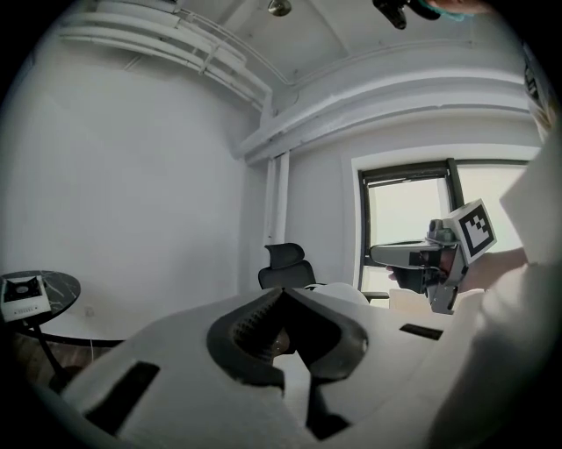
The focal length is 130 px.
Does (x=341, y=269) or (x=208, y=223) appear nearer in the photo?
(x=341, y=269)

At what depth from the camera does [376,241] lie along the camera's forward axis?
3.794 feet

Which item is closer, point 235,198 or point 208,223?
point 208,223

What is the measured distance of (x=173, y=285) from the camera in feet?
3.093

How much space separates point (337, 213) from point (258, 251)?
1.083 meters

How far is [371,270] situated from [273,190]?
1300mm

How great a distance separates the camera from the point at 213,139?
4.108 ft

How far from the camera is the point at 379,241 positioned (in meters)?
1.134

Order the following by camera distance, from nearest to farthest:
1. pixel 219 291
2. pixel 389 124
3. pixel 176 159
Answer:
pixel 389 124, pixel 176 159, pixel 219 291

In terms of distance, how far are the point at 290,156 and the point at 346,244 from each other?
1.171 m

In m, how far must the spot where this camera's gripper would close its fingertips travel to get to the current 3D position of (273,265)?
0.681

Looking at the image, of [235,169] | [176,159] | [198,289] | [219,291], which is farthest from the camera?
[235,169]

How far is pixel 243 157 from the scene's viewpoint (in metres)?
1.563

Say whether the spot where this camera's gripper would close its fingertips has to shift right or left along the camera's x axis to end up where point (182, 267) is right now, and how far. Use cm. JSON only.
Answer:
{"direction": "left", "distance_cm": 91.7}

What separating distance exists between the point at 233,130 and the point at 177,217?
4.083 ft

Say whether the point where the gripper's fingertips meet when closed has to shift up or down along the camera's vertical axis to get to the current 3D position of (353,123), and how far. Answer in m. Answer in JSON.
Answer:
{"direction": "up", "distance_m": 0.845}

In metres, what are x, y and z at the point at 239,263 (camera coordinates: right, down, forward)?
(-0.489, 0.471, 1.480)

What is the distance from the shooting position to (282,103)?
57.63 inches

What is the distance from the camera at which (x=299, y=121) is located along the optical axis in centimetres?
101.9

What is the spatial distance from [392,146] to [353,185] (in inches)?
19.49

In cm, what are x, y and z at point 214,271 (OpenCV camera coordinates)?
(-69.3, 50.3, 125.7)

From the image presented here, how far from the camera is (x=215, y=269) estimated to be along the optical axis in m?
1.265

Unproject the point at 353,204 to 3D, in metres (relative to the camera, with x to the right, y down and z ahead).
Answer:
(0.606, -0.157, 1.023)

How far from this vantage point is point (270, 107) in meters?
1.154

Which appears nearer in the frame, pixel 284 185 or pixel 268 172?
pixel 284 185

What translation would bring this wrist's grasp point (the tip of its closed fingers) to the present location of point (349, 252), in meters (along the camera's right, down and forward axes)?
(0.558, 0.183, 0.894)

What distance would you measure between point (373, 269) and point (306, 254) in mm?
703
